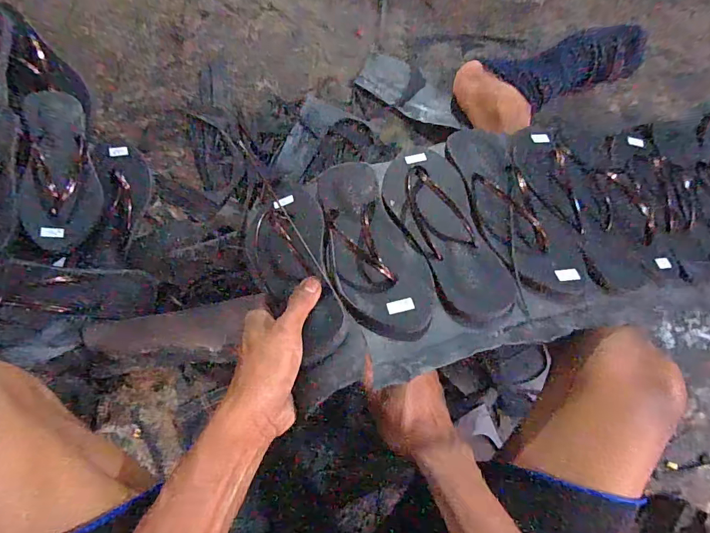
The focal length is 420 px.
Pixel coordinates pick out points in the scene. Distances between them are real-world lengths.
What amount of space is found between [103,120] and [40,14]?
208 mm

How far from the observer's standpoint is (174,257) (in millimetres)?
631

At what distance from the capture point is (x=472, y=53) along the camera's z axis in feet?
2.126

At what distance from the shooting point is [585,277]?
1.373 feet

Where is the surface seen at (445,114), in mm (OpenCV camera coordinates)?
(136, -225, 619)

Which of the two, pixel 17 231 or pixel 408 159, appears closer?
pixel 408 159

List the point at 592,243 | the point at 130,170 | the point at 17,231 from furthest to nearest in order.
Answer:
the point at 130,170, the point at 17,231, the point at 592,243

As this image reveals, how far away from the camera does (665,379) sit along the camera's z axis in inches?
14.72

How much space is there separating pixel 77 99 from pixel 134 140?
0.347ft

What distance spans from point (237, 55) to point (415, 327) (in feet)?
1.758

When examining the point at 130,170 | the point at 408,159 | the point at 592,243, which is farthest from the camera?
the point at 130,170

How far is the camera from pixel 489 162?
49.0cm

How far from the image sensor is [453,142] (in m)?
0.515

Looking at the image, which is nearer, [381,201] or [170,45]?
[381,201]

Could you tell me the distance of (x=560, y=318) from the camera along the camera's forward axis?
39.5cm

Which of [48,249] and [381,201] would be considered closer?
[381,201]

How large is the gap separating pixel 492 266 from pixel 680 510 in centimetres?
41.4

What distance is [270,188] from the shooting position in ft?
2.056

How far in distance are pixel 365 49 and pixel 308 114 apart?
0.437ft

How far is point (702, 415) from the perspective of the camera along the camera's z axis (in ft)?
1.823

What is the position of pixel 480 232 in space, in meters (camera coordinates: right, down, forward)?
(0.131, -0.036, 0.432)

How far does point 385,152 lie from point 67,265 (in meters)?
0.475

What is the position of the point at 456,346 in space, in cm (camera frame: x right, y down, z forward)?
(9.2, 7.3, 37.8)
